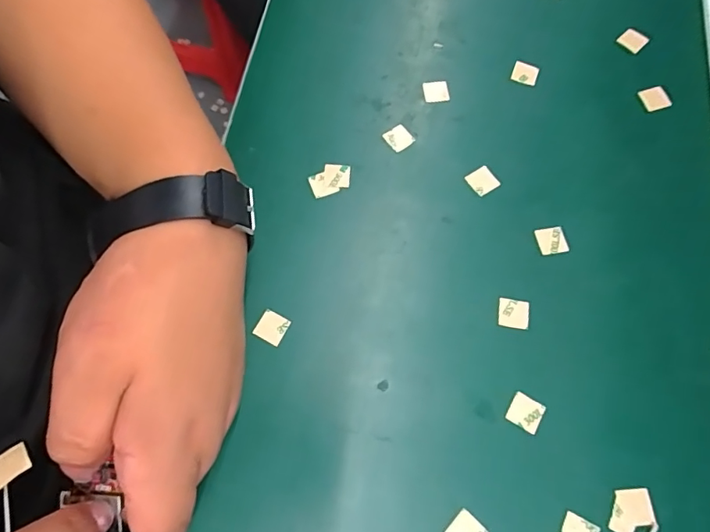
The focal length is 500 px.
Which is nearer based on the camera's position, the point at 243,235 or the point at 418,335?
the point at 243,235

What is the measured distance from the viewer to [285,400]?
0.848 ft

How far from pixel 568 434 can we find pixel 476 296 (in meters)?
0.079

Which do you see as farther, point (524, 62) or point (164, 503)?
point (524, 62)

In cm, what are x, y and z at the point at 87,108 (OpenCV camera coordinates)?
(-12.2, -7.2, 21.5)

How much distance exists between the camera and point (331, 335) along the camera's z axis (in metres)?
0.270

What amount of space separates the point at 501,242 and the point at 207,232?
0.558ft

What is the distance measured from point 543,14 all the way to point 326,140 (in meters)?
0.181

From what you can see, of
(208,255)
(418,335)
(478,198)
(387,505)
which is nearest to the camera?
(208,255)

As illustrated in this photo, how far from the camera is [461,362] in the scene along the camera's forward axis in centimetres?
26.9

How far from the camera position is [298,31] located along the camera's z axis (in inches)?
13.28

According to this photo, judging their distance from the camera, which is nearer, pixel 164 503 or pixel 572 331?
pixel 164 503

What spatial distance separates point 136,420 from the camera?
176 millimetres

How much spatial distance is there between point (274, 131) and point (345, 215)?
2.82 inches

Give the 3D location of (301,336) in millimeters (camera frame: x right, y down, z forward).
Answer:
(-29, 38, 269)

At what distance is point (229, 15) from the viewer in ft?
2.596

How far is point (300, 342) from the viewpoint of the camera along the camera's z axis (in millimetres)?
268

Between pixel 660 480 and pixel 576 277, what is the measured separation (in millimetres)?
104

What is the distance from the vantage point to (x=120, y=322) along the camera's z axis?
6.92 inches

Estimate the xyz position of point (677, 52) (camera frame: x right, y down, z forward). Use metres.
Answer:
(0.210, -0.140, 0.335)

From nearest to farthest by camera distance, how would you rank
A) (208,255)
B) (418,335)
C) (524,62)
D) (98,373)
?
(98,373), (208,255), (418,335), (524,62)

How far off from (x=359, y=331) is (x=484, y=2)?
0.827ft

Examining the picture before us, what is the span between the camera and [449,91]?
12.69 inches
